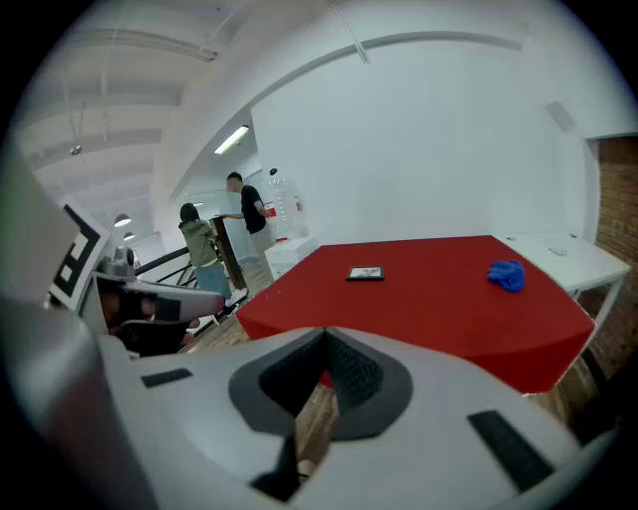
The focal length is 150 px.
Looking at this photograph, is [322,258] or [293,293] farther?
[322,258]

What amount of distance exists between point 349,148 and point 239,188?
5.778 feet

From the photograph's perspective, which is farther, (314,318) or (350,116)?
(350,116)

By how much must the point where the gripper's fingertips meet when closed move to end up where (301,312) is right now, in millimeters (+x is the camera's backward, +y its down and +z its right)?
(-383, 143, -61)

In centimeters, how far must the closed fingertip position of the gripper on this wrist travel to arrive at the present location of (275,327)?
39.8

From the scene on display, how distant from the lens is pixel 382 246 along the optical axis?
896 mm

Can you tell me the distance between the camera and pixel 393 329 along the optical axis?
1.115 ft

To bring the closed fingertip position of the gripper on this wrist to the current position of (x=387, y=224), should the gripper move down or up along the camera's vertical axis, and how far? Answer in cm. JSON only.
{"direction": "up", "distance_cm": 25.0}

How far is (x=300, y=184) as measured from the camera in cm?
108.2

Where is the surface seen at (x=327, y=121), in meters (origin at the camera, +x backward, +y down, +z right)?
(-0.817, -0.902, 0.040)

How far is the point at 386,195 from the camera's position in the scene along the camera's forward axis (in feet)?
2.84

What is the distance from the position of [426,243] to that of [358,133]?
79.2 cm

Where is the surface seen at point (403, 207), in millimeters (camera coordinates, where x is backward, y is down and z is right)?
(-847, -293, 508)

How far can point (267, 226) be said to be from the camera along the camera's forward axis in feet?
6.10

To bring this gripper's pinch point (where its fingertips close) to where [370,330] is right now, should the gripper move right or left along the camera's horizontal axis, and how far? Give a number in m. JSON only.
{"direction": "right", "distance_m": 0.133}

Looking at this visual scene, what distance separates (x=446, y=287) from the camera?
1.363ft

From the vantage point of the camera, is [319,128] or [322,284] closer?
[322,284]

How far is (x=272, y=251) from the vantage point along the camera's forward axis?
105.3 centimetres

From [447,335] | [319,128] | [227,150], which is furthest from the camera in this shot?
[227,150]

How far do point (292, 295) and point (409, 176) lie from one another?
91.5cm

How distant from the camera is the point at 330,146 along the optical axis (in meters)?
0.89

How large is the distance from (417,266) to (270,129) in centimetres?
142.9

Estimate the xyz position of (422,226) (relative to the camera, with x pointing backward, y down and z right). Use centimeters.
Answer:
(-83.5, -17.7, 63.1)

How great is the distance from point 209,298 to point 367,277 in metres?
0.55

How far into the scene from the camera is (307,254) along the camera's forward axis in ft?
3.55

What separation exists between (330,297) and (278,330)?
0.21 meters

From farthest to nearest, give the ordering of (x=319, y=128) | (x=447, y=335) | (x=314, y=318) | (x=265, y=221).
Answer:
(x=265, y=221) > (x=319, y=128) > (x=314, y=318) > (x=447, y=335)
